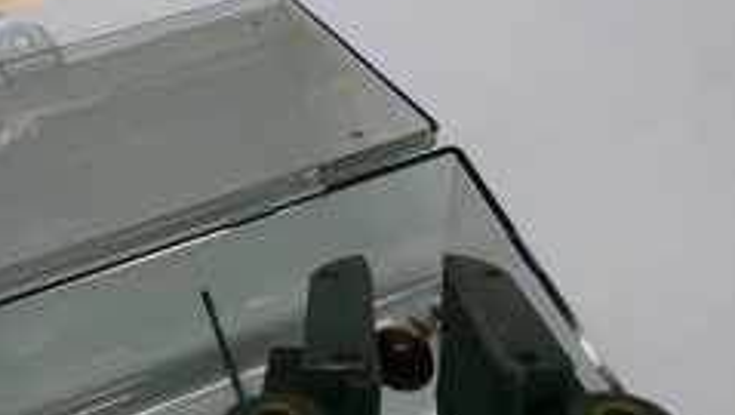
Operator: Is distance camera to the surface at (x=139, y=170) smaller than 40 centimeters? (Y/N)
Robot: Y
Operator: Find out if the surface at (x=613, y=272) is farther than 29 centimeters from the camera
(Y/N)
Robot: N
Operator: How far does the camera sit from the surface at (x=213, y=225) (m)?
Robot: 0.138 meters
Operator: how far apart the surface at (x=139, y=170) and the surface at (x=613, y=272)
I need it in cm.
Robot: 13.9 centimeters
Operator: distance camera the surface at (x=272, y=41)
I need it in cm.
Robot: 23.4 centimeters
